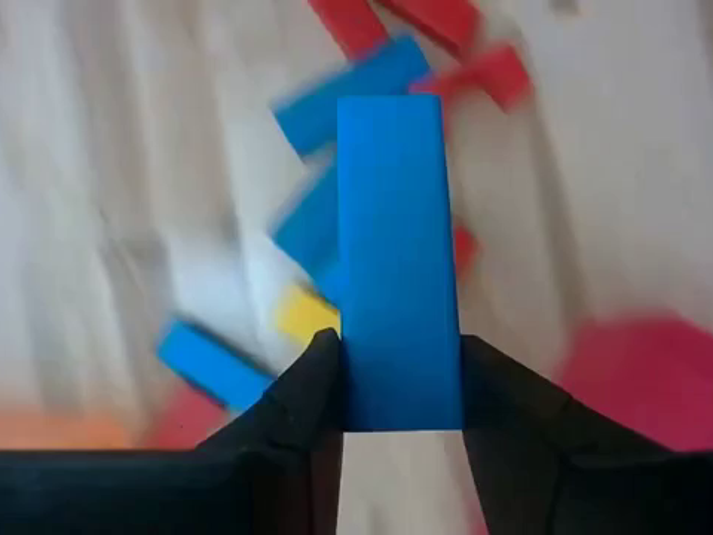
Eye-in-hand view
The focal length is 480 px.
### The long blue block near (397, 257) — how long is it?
7.2 centimeters

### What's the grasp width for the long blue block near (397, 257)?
2.3 centimeters

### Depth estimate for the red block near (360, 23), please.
26.9 centimeters

